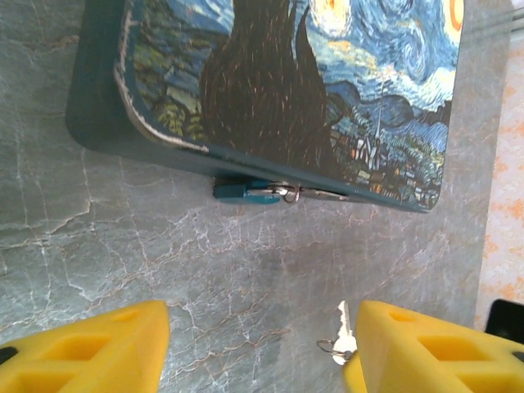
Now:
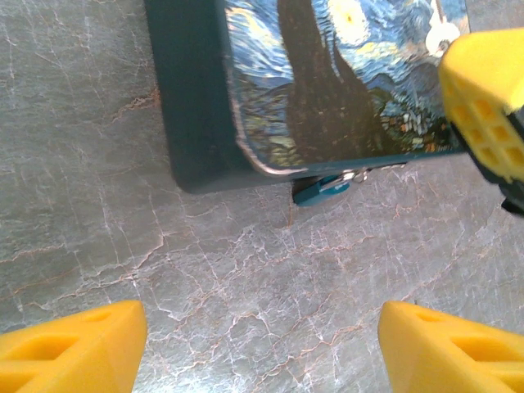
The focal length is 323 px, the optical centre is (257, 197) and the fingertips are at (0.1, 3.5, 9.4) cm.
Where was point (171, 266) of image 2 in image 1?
[94, 238]
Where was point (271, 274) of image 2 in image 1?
[208, 264]
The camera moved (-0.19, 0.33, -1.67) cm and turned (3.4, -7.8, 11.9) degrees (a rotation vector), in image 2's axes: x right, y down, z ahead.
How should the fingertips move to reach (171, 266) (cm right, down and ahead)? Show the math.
Same point in image 1: (94, 238)
Lens distortion: small
Corrected for the turn = (94, 238) rotated by (-3.4, 7.8, -11.9) degrees = (157, 282)
Shift in y = 282 - 266 = 16 px
Pixels from centre = 282 - 197 = 85 px
Depth = (focal length · move down - pixels from centre · move ahead) / shift = (323 · 0.33 - 85 · (-1.67)) / 16 = (106.59 - (-141.95)) / 16 = 248.54 / 16 = 15.5 cm
Right of the camera = (x - centre x) · depth / focal length = (171 - 257) · 15.5 / 323 = -4.1 cm
Down from the camera = (y - centre y) · depth / focal length = (266 - 197) · 15.5 / 323 = 3.3 cm
Offset = (right, down, depth) - fingertips = (-4.1, 3.3, 15.5) - (0.1, 3.5, 9.4) = (-4.2, -0.2, 6.1) cm
Would the fingertips close on that exact spot? no
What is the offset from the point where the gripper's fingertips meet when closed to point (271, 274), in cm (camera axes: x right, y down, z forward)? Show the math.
Same point in image 1: (208, 264)
Lens distortion: small
Corrected for the turn = (208, 264) rotated by (-3.4, 7.8, -11.9) degrees = (269, 288)
Shift in y = 288 - 274 = 14 px
Pixels from centre = 288 - 197 = 91 px
Depth = (focal length · move down - pixels from centre · move ahead) / shift = (323 · 0.33 - 91 · (-1.67)) / 14 = (106.59 - (-151.97)) / 14 = 258.56 / 14 = 18.5 cm
Right of the camera = (x - centre x) · depth / focal length = (271 - 257) · 18.5 / 323 = 0.8 cm
Down from the camera = (y - centre y) · depth / focal length = (274 - 197) · 18.5 / 323 = 4.4 cm
Offset = (right, down, depth) - fingertips = (0.8, 4.4, 18.5) - (0.1, 3.5, 9.4) = (0.7, 0.9, 9.1) cm
Would the fingertips close on that exact spot? no
